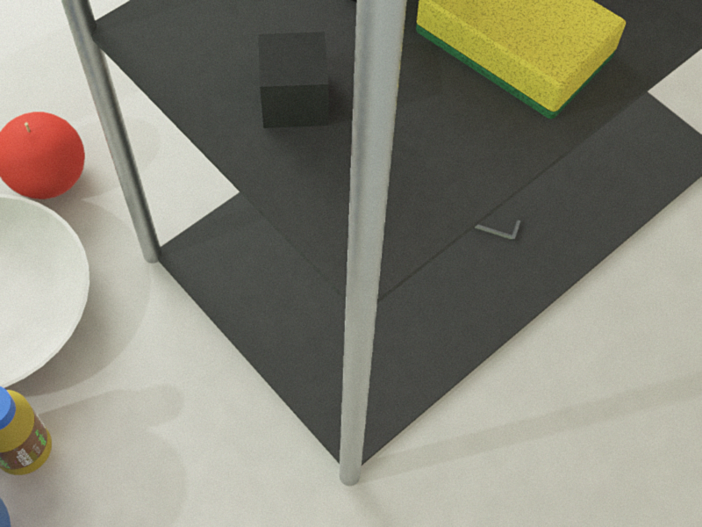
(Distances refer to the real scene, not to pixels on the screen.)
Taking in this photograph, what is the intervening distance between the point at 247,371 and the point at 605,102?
0.364m

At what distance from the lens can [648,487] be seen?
0.767 m

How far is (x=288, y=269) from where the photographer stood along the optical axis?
84.6 cm

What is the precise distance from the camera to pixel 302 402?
789mm

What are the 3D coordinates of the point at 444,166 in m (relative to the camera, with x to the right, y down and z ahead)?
(0.052, -0.054, 0.567)

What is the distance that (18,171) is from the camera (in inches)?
32.63

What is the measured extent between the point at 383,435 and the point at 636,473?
0.196 metres

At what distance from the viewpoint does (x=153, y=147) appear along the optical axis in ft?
2.983

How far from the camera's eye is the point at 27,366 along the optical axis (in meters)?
0.782

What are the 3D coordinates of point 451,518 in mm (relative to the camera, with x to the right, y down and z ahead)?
(75, 190, 753)

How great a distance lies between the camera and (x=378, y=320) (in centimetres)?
82.5

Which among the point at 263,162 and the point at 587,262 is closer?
the point at 263,162

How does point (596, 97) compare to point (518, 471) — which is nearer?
point (596, 97)

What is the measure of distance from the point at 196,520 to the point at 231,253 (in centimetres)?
22.5

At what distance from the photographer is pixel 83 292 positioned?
0.797m

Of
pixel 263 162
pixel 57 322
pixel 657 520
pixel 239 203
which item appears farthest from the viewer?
pixel 239 203

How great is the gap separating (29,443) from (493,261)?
0.397 meters

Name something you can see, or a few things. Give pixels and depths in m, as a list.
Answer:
- hex key [502, 234]: 0.863 m
